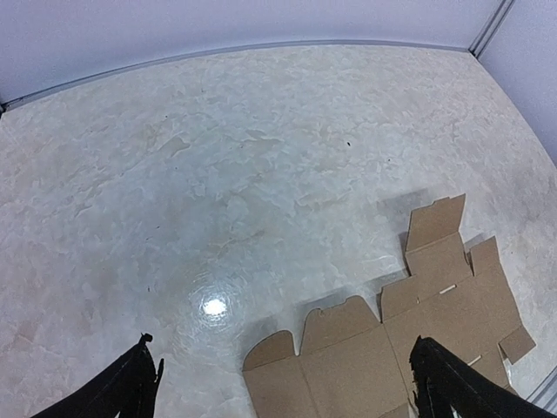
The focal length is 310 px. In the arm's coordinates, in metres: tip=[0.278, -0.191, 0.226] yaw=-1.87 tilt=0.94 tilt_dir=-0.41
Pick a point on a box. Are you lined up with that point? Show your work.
Box: at (351, 372)
Going straight down, the gripper lands at: (252, 358)
Error right in the image ≈ 0.105 m
Error up in the image ≈ -0.020 m
Image right, in the arm's axes = (cos(yaw), sin(yaw)) = (cos(-1.87), sin(-1.87)) = (-0.295, -0.956)
Image up, in the arm's axes = (-sin(yaw), cos(yaw)) = (0.956, -0.295)
Move = error right × image right + error up × image up = 0.105 × (-0.295, -0.956) + (-0.020) × (0.956, -0.295) = (-0.050, -0.094) m
Goal = tip + move = (0.278, -0.191) + (-0.050, -0.094) = (0.228, -0.285) m
Length of the move = √((-0.050)² + (-0.094)²) = 0.106 m
Lined up (within 0.02 m)? 0.106 ≥ 0.02, so no
